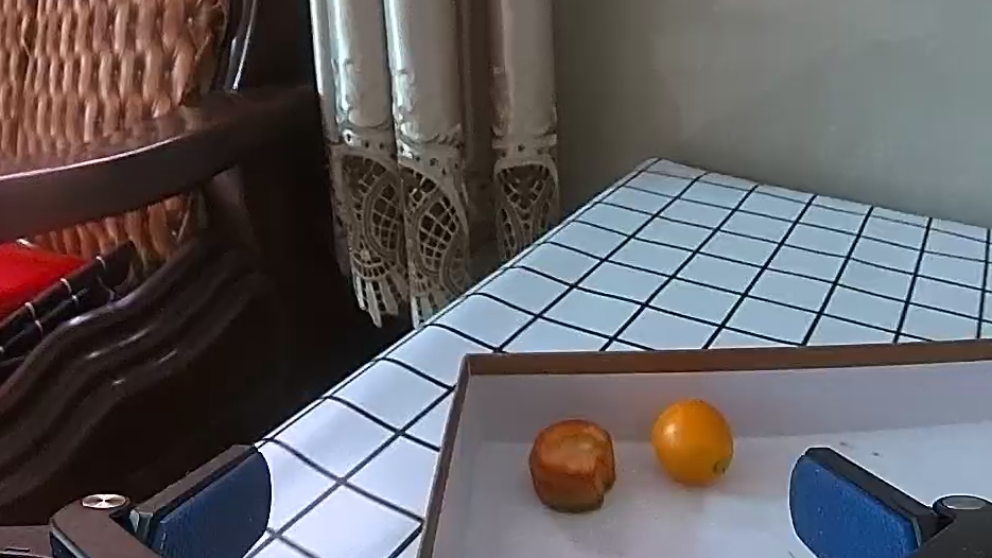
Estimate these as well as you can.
(1) Width of the small orange fruit at (690, 432) please. I need it in inches.
Solution: It measures about 1.2 inches.
(2) How far does the small orange fruit at (690, 432) lie from the point of view of this shot? I need it in inches.
Solution: Looks like 11.8 inches.
